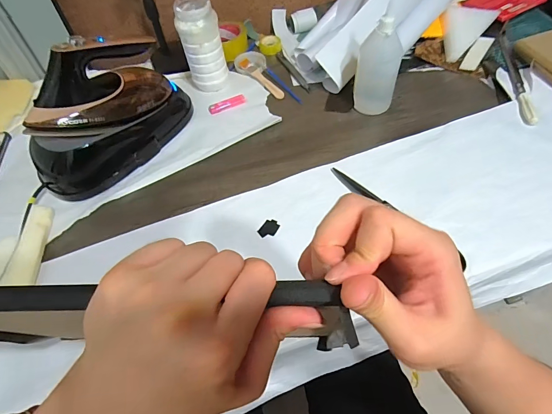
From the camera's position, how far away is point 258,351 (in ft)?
0.60

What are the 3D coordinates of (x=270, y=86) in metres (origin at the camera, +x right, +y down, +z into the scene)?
(-0.011, -0.257, 0.737)

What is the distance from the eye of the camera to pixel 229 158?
0.65 metres

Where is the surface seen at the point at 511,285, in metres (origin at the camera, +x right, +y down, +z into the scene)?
(0.355, 0.119, 0.521)

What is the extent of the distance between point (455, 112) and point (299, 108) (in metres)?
0.31

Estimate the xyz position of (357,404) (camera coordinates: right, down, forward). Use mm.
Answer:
(113, 274, 481)

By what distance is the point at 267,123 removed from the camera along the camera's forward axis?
0.68 meters

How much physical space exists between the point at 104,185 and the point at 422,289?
0.60m

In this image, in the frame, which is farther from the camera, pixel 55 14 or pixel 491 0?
pixel 491 0

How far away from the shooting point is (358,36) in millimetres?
675

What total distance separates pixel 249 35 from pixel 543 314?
4.077ft

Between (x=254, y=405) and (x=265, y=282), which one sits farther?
(x=254, y=405)

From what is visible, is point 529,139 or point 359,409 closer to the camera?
point 359,409

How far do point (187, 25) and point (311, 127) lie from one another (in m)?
0.29

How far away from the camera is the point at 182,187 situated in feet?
2.02

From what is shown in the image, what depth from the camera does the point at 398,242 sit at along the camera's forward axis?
17.0 cm

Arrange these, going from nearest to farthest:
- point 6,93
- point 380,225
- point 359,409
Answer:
1. point 380,225
2. point 359,409
3. point 6,93

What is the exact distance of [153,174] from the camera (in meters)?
0.63

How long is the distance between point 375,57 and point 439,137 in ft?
0.60

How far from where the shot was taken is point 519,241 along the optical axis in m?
0.51

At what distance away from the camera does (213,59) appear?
2.294 ft

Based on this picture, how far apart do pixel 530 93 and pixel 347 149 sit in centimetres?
39.2

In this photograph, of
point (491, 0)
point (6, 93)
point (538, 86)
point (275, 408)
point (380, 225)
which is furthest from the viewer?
point (275, 408)
